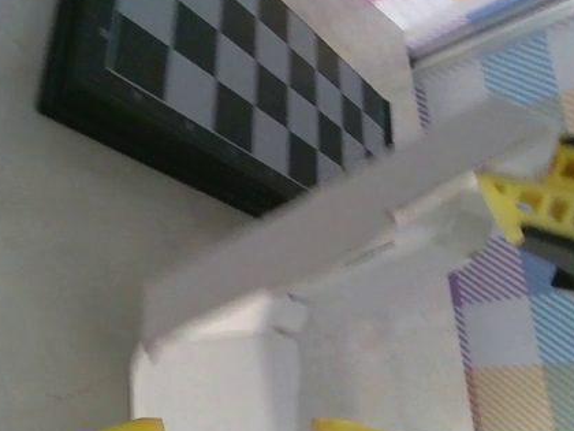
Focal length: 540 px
Of the two, the spot at (197, 342) and the spot at (7, 44), the one nearest the camera is the spot at (7, 44).
The range from the camera to the spot at (56, 383) is 25.8cm.
In camera coordinates, the spot at (84, 99) has a depth of 27.6cm.
In camera coordinates, the spot at (96, 245) has a depth of 29.8cm.
Between the spot at (444, 366) and the spot at (108, 66), the one that comes first in depth is the spot at (108, 66).
